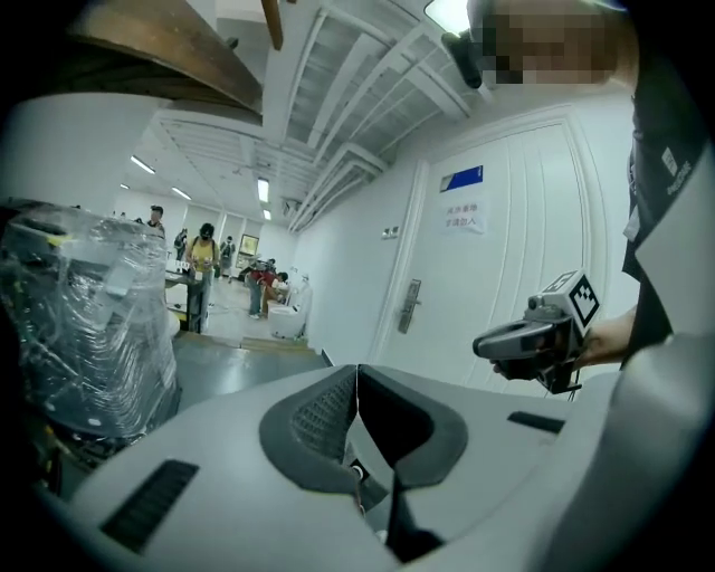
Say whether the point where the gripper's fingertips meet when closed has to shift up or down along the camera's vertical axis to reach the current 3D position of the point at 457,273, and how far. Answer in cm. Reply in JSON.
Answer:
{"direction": "up", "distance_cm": 10.9}

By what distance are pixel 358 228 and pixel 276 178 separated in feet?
6.958

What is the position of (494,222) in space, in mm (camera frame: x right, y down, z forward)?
(668, -296, 664)

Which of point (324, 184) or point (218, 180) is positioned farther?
point (218, 180)

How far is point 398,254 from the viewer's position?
3.909 ft

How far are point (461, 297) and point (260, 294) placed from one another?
3.661 meters

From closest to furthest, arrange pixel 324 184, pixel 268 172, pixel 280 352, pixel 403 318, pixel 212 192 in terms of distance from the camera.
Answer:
pixel 403 318 < pixel 280 352 < pixel 324 184 < pixel 268 172 < pixel 212 192

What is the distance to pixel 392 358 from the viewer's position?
1.074m

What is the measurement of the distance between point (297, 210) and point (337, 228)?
7.071 ft

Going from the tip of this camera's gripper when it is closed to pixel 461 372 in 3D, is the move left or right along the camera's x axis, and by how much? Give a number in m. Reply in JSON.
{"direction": "right", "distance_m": 0.486}

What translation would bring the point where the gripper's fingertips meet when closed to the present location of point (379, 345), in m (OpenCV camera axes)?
(0.156, 0.400, 1.075)

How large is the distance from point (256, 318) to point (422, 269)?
11.346ft

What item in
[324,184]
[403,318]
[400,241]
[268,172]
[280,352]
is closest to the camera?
[403,318]

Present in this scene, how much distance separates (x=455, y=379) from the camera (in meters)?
0.683

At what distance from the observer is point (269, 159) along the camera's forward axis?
234.0 cm

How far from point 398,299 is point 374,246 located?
0.625 meters

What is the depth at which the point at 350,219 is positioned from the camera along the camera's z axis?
2207mm

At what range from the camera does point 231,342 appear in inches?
67.31

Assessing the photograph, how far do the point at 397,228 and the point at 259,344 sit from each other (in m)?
2.242

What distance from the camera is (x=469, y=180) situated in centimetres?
79.6

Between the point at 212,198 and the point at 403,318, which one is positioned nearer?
the point at 403,318

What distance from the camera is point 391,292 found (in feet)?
3.882

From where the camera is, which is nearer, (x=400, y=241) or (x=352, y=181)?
(x=400, y=241)

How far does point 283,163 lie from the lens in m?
2.360

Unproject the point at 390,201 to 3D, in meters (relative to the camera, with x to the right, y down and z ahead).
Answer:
(0.311, -0.761, 1.459)

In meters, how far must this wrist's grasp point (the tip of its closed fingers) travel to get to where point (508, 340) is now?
0.180

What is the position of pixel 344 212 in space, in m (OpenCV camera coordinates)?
(-0.184, -1.079, 2.452)
